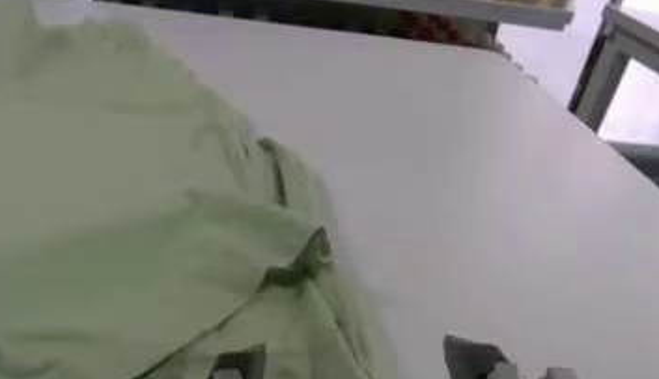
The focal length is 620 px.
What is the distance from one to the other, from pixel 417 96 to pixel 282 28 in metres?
0.168

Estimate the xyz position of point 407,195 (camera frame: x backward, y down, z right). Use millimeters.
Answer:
(-399, 4, 51)

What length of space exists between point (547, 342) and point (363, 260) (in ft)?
0.335

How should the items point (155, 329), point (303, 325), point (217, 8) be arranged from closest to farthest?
point (155, 329) < point (303, 325) < point (217, 8)

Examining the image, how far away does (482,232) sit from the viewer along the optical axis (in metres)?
0.375

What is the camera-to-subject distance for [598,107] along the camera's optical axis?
1.193 metres

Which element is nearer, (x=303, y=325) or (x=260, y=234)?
(x=303, y=325)

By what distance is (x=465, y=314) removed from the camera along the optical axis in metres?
0.305

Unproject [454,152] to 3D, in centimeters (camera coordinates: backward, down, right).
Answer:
(-46.5, -2.7, 9.4)

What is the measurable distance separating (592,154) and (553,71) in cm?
161.7

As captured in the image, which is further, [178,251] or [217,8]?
[217,8]

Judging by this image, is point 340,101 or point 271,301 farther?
point 340,101

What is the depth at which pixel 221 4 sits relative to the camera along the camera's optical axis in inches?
51.57

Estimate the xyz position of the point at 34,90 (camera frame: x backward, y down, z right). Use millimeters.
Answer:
(-415, -65, -194)

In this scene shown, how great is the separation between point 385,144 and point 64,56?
24.7 centimetres

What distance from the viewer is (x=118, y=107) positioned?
418 mm

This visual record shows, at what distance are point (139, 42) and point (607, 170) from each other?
15.49 inches

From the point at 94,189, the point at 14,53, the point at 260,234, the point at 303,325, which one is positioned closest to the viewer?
the point at 303,325

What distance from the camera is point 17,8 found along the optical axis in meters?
0.490

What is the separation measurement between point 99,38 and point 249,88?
0.132 meters

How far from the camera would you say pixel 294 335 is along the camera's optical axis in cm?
25.3

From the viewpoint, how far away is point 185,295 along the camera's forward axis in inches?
10.01

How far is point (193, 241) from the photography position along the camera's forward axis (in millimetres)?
279
